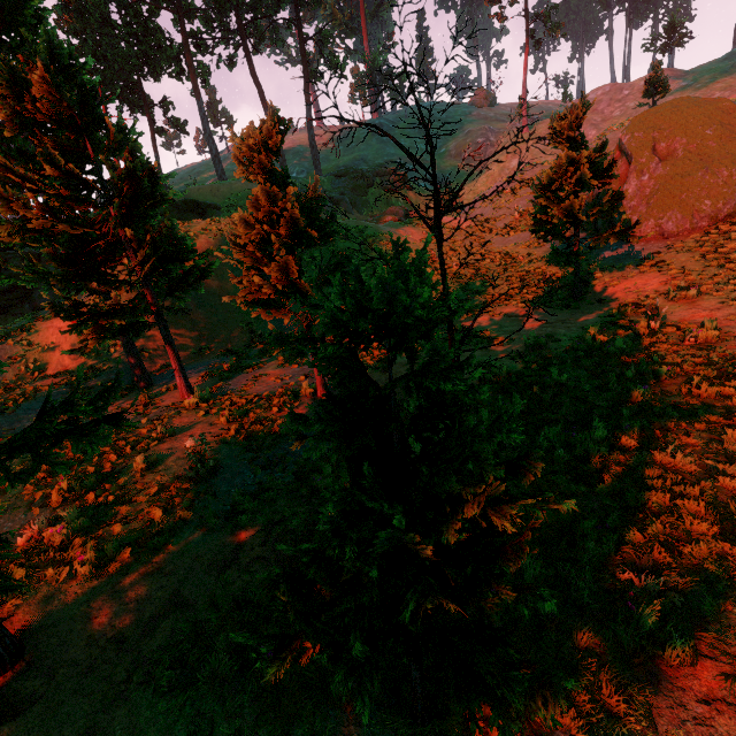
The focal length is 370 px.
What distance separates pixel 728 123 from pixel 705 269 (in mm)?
6605

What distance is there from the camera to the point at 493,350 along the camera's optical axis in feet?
34.1

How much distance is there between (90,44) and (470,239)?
37.5 metres

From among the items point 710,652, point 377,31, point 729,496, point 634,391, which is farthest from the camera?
point 377,31

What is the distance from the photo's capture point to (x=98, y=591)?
4438mm

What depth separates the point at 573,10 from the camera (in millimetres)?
74188

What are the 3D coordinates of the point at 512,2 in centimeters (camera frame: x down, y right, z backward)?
(-4009, 1585, -4041)

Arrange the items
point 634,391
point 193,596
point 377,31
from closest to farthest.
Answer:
1. point 193,596
2. point 634,391
3. point 377,31

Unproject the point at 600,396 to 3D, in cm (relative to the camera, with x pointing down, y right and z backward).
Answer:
(52, 433, -685)

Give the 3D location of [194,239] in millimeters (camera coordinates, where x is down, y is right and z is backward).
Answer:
(-6337, -8554, -18188)

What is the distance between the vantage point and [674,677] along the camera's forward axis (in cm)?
306

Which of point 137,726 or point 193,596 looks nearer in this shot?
point 137,726

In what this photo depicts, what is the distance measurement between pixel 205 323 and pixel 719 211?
20924mm

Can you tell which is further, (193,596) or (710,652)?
(193,596)

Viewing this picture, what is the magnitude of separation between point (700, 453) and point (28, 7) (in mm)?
17926

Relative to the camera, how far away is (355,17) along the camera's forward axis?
66.4 meters

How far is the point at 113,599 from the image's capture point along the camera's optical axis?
14.2 ft

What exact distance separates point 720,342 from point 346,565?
10.5 m

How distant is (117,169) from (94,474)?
23.5ft

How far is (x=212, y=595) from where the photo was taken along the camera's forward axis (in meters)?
4.26

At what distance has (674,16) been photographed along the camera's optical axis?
157 ft

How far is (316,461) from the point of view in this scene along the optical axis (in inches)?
248

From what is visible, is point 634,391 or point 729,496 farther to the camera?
point 634,391
